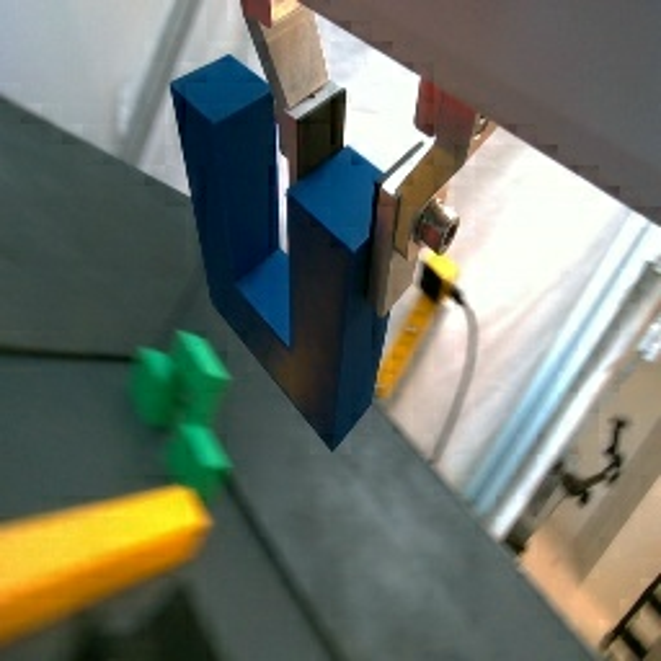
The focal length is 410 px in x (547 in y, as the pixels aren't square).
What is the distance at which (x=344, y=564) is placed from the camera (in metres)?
0.45

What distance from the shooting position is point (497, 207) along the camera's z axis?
0.58 m

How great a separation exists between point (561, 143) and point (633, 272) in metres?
0.53

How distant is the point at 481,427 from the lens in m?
0.56

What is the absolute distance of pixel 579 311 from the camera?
0.51m

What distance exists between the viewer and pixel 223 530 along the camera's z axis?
0.44 m

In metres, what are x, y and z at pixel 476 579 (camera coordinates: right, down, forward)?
(0.170, 0.204, 0.444)

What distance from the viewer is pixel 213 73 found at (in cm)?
16.6

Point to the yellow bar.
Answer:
(91, 566)

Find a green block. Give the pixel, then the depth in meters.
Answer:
(187, 411), 0.457 meters

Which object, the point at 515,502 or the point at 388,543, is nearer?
the point at 388,543

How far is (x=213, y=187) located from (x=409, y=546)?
396mm

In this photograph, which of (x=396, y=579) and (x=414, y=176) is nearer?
(x=414, y=176)

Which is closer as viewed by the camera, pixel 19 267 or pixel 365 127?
pixel 19 267

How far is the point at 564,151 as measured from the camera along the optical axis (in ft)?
0.21

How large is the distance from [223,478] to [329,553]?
14.7 centimetres

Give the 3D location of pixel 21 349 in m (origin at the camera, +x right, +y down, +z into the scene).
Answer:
(-0.328, 0.013, 0.436)

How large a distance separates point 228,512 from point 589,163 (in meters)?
0.47

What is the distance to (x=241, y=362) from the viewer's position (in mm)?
579
